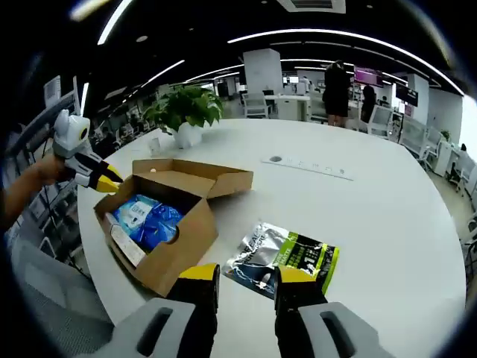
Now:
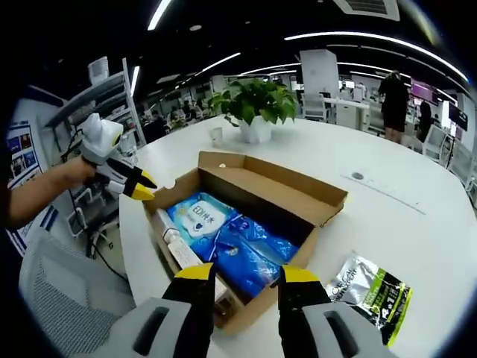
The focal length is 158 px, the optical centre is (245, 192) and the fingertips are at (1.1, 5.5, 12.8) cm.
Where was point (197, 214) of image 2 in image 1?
[134, 211]
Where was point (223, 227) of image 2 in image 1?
[148, 215]
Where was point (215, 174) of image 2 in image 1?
[145, 177]
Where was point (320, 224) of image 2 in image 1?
[206, 195]
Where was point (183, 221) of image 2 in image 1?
[125, 219]
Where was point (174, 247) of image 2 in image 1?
[115, 235]
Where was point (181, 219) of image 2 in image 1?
[124, 219]
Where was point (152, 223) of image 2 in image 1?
[102, 226]
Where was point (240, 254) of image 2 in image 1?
[158, 231]
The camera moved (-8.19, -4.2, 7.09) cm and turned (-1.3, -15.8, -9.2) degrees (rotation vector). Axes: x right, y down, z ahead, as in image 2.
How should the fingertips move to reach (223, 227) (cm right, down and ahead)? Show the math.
Match in image 1: (148, 215)
Lens distortion: large, but it mostly cancels out here
Corrected for the turn = (148, 215) rotated by (1.3, 15.8, 9.2) degrees = (199, 198)
Disparity in y = 198 - 227 = -29 px
Pixels from centre = 198 - 192 = 6 px
Depth = (focal length · move down - pixels from centre · move ahead) / disparity = (158 · (-4.2) - 6 · 7.09) / (-29) = (-663.6 - 42.54) / (-29) = -706.14 / (-29) = 24.3 cm
Right of the camera ≈ -3.4 cm
Down from the camera ≈ 5.7 cm
Offset = (right, down, depth) - fingertips = (-3.4, 5.7, 24.3) - (1.1, 5.5, 12.8) = (-4.5, 0.2, 11.5) cm
Between the fingers? no
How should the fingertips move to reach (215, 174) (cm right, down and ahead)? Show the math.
Match in image 1: (145, 177)
Lens distortion: too large to triangulate
Estimated depth ≈ 31.9 cm
Right of the camera = (x - centre x) · depth / focal length = (215 - 245) · 31.9 / 158 = -6.1 cm
Down from the camera = (y - centre y) · depth / focal length = (174 - 192) · 31.9 / 158 = -3.6 cm
Offset = (right, down, depth) - fingertips = (-6.1, -3.6, 31.9) - (1.1, 5.5, 12.8) = (-7.2, -9.1, 19.1) cm
Between the fingers? no
